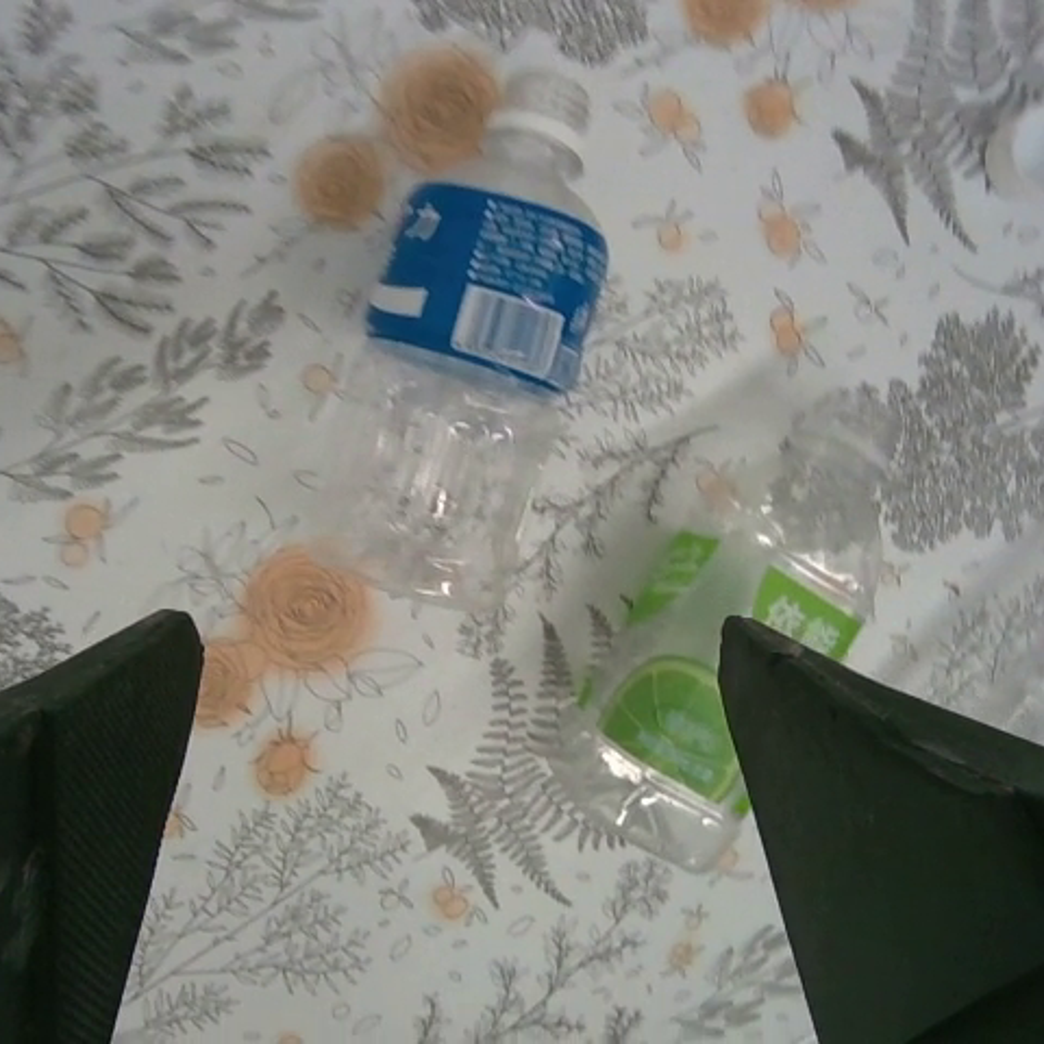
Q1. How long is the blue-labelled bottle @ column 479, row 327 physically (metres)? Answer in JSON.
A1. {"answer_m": 0.183}

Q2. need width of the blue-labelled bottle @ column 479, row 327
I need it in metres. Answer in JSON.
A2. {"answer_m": 0.063}

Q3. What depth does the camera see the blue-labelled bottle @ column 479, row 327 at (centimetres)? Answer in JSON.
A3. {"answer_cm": 23.0}

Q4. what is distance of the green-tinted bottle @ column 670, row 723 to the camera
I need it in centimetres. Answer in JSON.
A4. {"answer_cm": 25.8}

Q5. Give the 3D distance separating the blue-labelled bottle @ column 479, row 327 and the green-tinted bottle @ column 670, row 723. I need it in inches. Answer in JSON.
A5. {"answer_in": 5.1}

